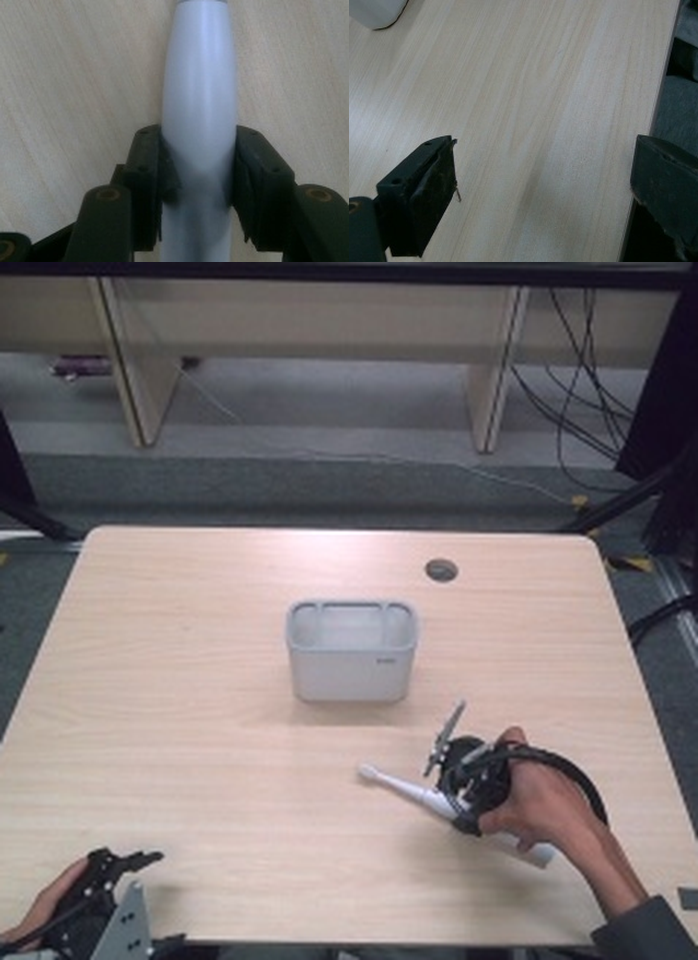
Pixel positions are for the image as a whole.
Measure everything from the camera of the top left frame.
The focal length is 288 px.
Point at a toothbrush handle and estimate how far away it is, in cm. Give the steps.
Location: (197, 114)
Edges: (161, 127), (235, 128)
Size in pixels = sqrt((235 - 161)**2 + (128 - 127)**2) = 74 px
Physical size ~ 2.2 cm
Depth = focal length * physical size / size in pixels = 288 * 2.2 / 74 = 8.6 cm
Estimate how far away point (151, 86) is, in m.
0.109
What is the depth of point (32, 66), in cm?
10.6
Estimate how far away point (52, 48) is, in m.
0.106
